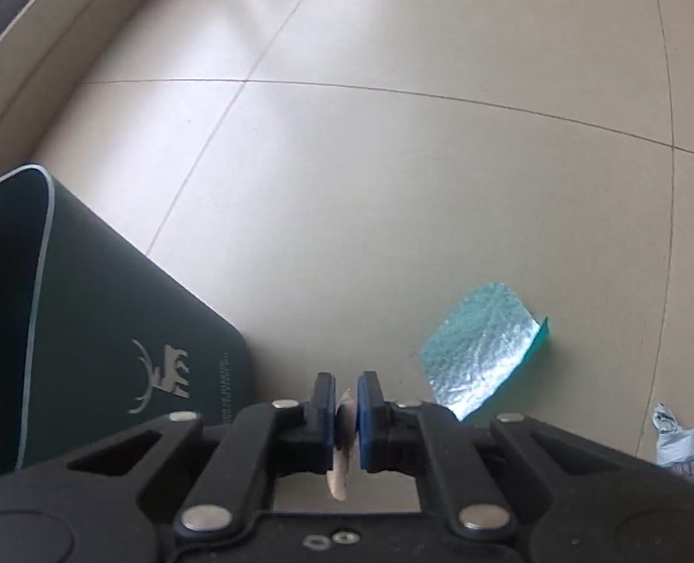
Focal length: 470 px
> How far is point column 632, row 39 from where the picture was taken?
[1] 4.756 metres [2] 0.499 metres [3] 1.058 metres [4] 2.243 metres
2
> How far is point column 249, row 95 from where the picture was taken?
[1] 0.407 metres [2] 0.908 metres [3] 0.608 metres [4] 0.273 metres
3
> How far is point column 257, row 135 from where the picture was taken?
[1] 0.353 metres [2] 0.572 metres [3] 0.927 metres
2
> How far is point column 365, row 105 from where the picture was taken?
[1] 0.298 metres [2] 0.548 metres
2
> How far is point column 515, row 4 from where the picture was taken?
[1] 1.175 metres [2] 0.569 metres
2
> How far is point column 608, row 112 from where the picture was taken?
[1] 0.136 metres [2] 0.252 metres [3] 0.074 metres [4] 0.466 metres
4
